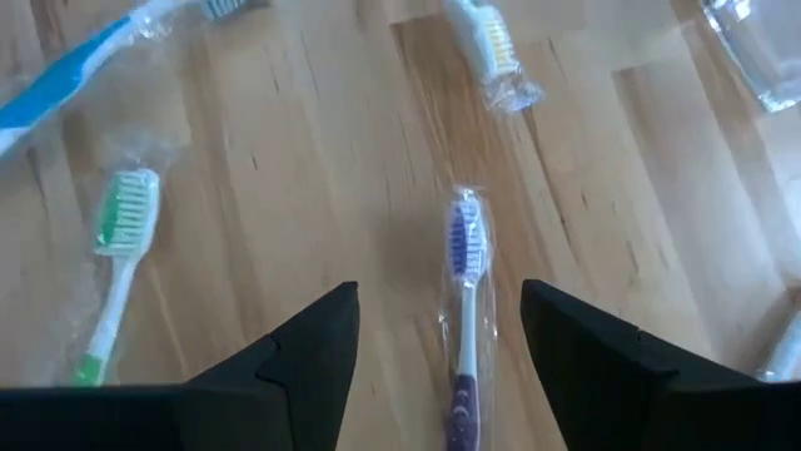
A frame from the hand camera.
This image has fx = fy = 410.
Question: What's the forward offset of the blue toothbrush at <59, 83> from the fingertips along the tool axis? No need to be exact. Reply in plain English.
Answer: That'd be 5 cm.

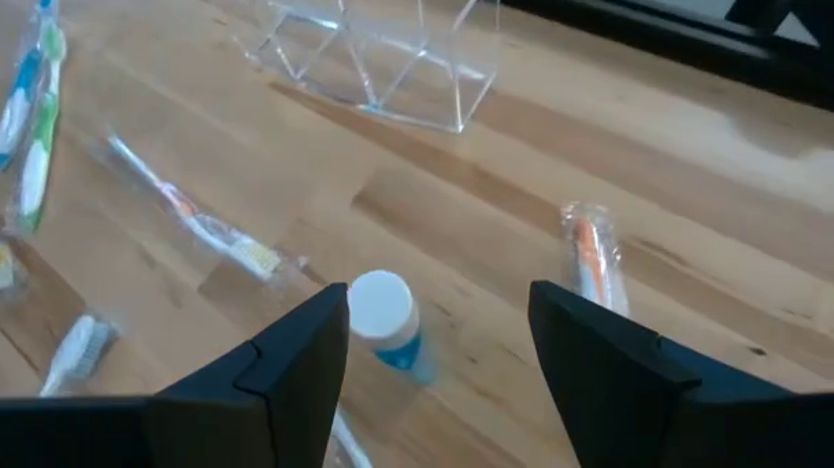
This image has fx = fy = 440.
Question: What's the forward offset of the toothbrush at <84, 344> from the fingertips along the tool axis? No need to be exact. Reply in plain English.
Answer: That'd be 10 cm.

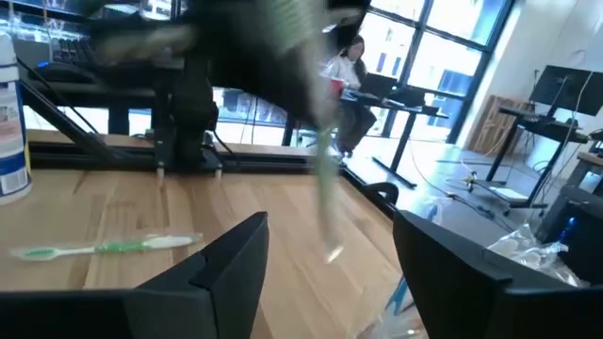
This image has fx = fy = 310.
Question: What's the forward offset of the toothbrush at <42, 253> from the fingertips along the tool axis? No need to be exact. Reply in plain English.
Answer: That'd be 18 cm.

